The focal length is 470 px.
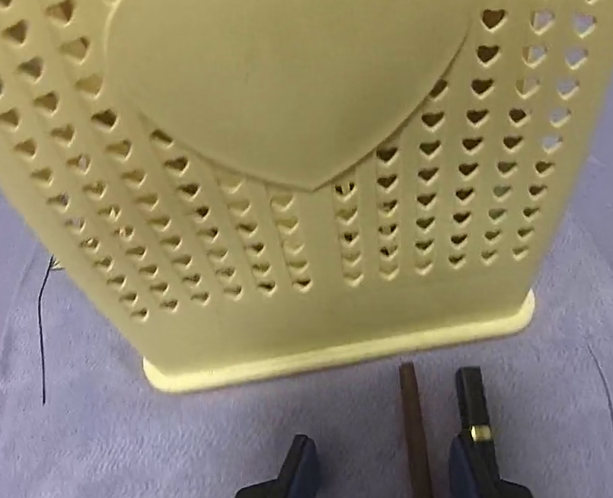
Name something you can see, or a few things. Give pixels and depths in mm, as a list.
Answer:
- cream heart-perforated plastic holder [262, 91]: 74 mm

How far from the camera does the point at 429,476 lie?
11.1 cm

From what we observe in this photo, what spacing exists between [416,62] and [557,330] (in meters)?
0.106

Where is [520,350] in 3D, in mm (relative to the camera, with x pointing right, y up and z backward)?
(67, -31, -132)

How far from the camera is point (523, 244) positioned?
11.1 centimetres

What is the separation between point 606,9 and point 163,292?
0.115 metres

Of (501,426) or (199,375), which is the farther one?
(199,375)

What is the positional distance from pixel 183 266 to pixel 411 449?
0.252 ft

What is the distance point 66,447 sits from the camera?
13.3 centimetres

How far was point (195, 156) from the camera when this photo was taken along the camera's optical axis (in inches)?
3.29

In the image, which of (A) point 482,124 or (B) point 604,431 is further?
(B) point 604,431

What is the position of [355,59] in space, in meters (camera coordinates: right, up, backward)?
(0.007, 0.031, -0.071)

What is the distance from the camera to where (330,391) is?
0.440 ft

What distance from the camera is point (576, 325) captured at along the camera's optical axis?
0.135 m

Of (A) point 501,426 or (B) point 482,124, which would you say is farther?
(A) point 501,426

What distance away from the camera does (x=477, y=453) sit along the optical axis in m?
0.094

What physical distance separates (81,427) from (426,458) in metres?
0.113

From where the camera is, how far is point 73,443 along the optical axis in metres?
0.134
